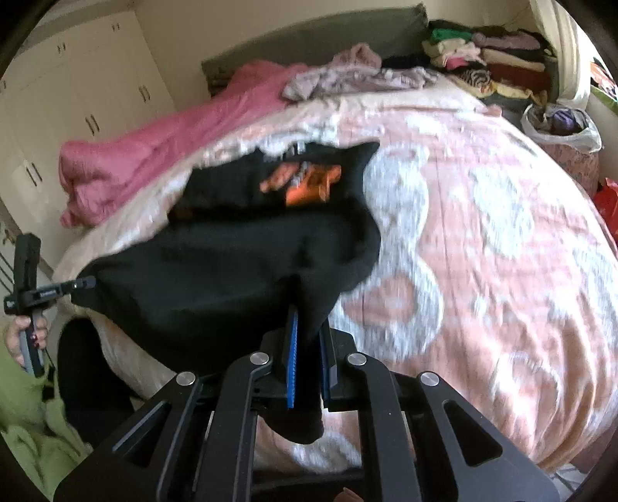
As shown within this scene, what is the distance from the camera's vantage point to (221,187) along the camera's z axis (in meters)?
0.390

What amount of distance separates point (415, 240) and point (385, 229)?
3.4 cm

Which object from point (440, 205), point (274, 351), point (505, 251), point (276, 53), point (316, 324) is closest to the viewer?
point (274, 351)

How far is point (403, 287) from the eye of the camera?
0.191 m

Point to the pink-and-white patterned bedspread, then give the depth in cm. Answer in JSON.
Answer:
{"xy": [482, 231], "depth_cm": 19.8}

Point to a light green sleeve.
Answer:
(26,418)

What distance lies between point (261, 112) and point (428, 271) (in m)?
1.019

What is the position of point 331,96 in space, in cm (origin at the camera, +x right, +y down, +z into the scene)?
(10.3, -68.3, 86.4)

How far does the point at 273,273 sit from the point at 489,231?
23.2 cm

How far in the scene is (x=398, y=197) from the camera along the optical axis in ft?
0.885

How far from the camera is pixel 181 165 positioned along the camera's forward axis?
79.1 centimetres

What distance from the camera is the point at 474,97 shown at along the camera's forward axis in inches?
23.13

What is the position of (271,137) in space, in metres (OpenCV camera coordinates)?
(-0.099, -0.319, 0.592)

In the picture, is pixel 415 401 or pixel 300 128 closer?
pixel 415 401

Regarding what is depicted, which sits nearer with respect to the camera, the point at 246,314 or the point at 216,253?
the point at 246,314

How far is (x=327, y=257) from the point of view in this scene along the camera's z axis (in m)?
0.226

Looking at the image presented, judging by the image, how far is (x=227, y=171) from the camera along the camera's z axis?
1.459 feet

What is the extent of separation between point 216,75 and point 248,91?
1.275 m

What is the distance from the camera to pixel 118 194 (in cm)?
76.9
